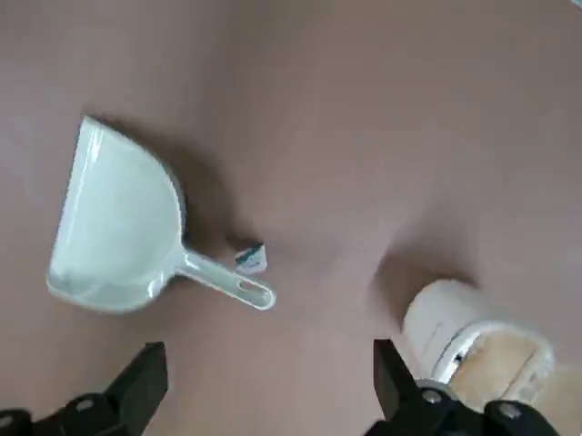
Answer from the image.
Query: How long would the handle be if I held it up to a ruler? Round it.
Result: 12 cm
